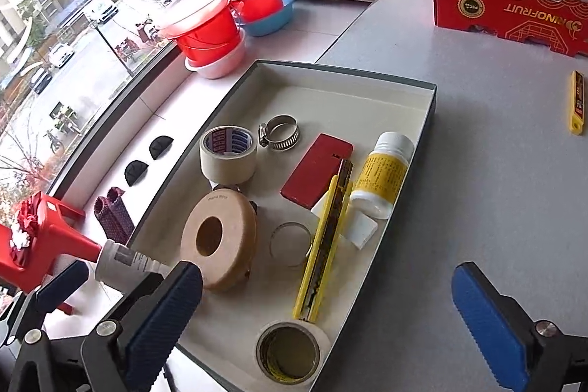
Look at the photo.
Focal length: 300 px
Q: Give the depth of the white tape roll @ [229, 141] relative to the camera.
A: 277 mm
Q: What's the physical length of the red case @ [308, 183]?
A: 68 mm
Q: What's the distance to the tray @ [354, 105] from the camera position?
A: 298 mm
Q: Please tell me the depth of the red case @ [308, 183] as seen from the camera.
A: 246 mm
